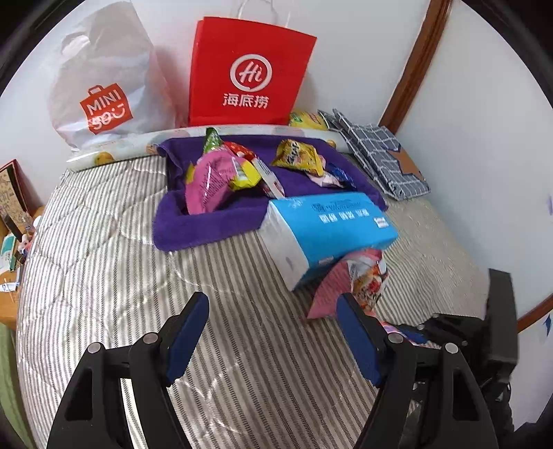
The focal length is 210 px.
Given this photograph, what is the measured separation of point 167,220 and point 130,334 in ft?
0.401

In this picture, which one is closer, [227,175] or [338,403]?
[338,403]

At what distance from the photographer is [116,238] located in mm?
209

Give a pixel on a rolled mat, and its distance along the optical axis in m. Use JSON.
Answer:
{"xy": [114, 152], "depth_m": 0.274}

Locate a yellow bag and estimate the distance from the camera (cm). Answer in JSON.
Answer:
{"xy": [297, 155], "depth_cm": 32.9}

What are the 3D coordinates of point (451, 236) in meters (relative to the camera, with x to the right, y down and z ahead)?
(0.471, -0.010, 0.411)

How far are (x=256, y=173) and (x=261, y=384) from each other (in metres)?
0.224

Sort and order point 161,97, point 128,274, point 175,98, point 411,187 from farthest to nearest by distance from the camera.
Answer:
point 411,187
point 175,98
point 161,97
point 128,274

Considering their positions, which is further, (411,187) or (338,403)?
(411,187)

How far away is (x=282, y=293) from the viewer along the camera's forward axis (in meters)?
0.218

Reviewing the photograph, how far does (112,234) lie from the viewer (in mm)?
212

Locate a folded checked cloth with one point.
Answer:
[380,155]

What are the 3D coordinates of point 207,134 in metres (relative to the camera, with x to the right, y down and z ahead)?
(-0.101, -0.163, 0.290)

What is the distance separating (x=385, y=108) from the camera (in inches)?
23.71

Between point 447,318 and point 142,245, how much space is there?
37.0 cm

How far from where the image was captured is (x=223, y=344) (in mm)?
170

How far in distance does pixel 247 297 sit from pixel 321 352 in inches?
3.65

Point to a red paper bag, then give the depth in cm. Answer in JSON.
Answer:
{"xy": [249, 73], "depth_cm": 31.9}

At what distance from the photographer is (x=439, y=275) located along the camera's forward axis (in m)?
0.298

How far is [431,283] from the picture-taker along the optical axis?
0.922 feet

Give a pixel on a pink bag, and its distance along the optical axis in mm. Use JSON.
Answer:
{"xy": [211, 180], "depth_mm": 231}

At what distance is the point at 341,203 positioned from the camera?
24.3cm

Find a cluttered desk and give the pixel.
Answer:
(10,242)
